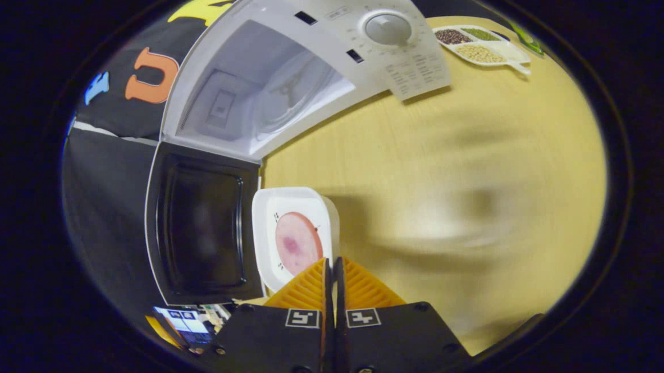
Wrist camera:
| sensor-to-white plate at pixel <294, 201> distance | 19.9 cm. |
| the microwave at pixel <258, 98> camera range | 37.4 cm. |
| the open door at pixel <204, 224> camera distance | 26.6 cm. |
